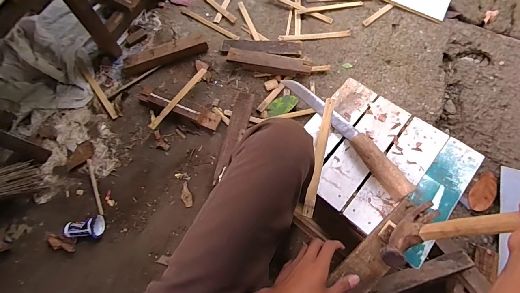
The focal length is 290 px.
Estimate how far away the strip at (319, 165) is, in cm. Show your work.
Endpoints: (330, 98), (306, 217)
Physical size ≈ 26.0 cm
Size in pixels = √((330 − 306)² + (217 − 98)²) = 121 px
Depth = focal length × physical size / size in pixels = 290 × 26.0 / 121 = 62.3 cm
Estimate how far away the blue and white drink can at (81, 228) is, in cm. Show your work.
Endpoints: (63, 235), (105, 224)
Physical size ≈ 14.0 cm
Size in pixels = √((105 − 63)² + (235 − 224)²) = 43 px
Depth = focal length × physical size / size in pixels = 290 × 14.0 / 43 = 94.4 cm
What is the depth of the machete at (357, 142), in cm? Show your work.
Endpoints: (296, 81), (406, 195)
Physical size ≈ 34.9 cm
Size in pixels = √((406 − 296)² + (195 − 81)²) = 158 px
Depth = focal length × physical size / size in pixels = 290 × 34.9 / 158 = 64.1 cm
